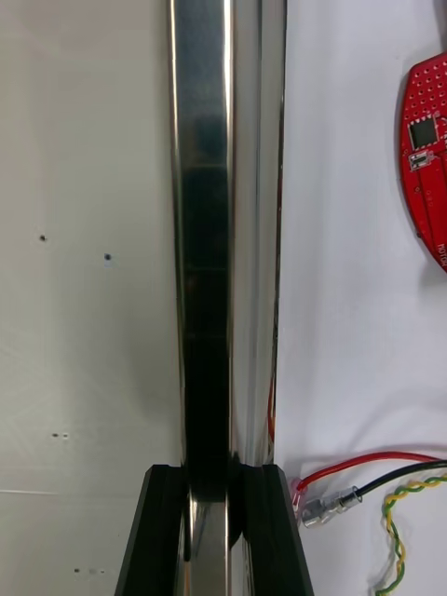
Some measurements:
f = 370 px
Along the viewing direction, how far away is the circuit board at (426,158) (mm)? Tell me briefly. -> Estimated at 90 mm.
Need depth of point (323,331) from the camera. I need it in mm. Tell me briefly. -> It's 103 mm away.
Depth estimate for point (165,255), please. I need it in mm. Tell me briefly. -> Close to 100 mm.
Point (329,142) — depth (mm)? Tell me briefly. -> It's about 90 mm away.
